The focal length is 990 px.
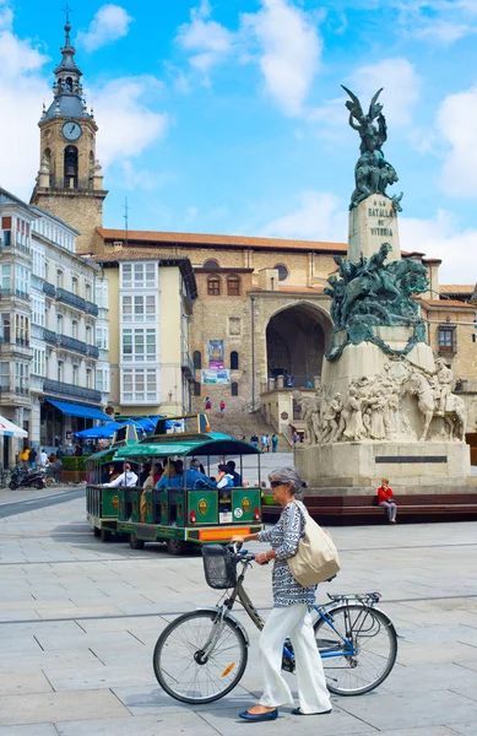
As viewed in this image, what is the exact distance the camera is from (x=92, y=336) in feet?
217

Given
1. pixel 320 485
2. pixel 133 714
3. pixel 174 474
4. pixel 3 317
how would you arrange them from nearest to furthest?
pixel 133 714, pixel 174 474, pixel 320 485, pixel 3 317

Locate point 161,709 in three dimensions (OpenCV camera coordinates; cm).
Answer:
(-49, 218, 632)

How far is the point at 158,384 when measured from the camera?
67625mm

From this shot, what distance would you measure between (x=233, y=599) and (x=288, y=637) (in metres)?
0.44

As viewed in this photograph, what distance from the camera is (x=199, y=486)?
637 inches

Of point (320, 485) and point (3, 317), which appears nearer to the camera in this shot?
point (320, 485)

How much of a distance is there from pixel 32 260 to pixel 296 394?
26551mm

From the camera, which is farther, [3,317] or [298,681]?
[3,317]

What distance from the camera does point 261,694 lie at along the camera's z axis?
6.68 metres

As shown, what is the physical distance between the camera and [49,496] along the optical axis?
3675 cm

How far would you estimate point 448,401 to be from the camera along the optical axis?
24016mm

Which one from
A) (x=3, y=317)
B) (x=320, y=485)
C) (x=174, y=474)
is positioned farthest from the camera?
(x=3, y=317)

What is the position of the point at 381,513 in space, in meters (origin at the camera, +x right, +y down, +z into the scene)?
(3.16, 3.20, 21.77)

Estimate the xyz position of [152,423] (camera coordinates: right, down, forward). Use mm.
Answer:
(-3522, 2289, 40562)

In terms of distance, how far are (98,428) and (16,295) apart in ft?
43.2

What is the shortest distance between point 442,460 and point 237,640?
59.1 ft

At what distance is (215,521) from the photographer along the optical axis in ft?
52.7

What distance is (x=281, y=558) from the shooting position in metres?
6.23

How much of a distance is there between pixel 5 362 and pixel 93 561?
120 ft

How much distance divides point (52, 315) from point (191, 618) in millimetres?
53039

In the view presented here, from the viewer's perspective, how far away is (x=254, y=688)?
6.86 m

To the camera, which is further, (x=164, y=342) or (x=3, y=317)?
(x=164, y=342)
